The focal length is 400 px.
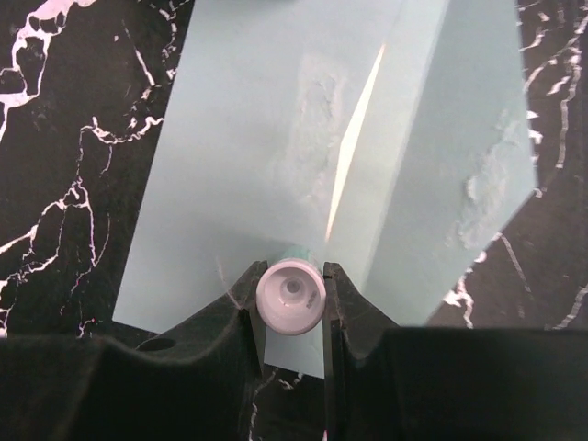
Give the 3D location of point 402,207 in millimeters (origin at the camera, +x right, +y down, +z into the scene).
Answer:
(51, -6, 185)

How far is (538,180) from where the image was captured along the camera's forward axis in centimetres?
18.2

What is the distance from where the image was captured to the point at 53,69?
0.618 ft

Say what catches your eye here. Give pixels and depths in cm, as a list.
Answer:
- white-nozzled glue stick [291, 296]: 12.5 cm

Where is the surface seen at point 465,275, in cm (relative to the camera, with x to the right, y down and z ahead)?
(8.3, 2.6, 18.6)

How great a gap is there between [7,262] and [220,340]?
0.17 meters

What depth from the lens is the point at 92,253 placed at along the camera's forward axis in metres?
0.19

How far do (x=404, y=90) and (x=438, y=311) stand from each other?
0.11 m

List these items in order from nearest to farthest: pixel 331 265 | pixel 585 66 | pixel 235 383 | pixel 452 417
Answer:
pixel 452 417, pixel 235 383, pixel 331 265, pixel 585 66

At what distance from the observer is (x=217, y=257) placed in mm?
189

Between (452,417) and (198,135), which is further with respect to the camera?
(198,135)

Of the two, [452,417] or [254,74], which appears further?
[254,74]

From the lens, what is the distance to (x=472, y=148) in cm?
18.2

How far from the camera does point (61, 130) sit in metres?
0.19

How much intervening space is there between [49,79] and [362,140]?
147 mm

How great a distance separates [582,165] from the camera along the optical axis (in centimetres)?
18.1

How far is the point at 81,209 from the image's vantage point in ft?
0.63

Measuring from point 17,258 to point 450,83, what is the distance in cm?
22.0
